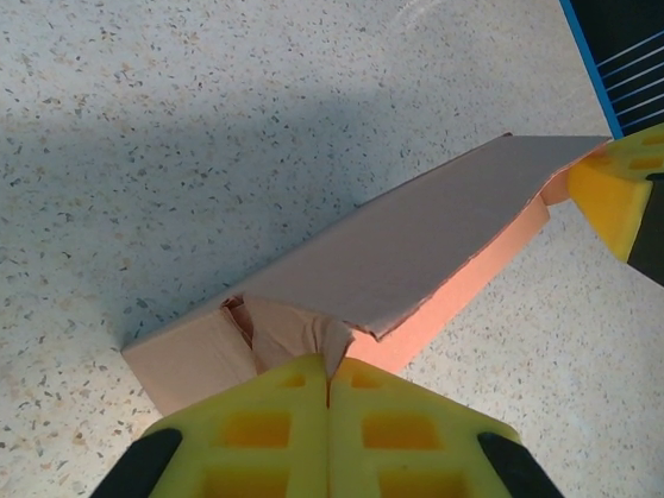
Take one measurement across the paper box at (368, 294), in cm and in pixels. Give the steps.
Actual size ≈ 17.4 cm
Endpoints: (175, 410), (563, 179)
Size in the image = √((563 − 175)² + (410 − 179)²) = 452 px
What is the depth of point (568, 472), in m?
0.314
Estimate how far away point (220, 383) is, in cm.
13.7
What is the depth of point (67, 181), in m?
0.187
